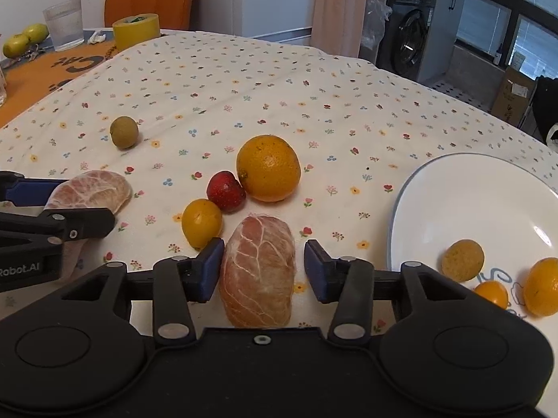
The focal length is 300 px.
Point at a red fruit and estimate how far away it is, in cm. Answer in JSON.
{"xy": [226, 191], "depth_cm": 17.9}
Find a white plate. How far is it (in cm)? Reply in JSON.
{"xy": [474, 190], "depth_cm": 17.8}
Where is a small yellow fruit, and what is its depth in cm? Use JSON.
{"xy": [201, 223], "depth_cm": 16.3}
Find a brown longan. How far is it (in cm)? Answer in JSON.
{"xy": [124, 132], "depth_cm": 22.6}
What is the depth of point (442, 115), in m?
0.306
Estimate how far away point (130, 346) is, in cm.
4.8
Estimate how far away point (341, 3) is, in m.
0.972
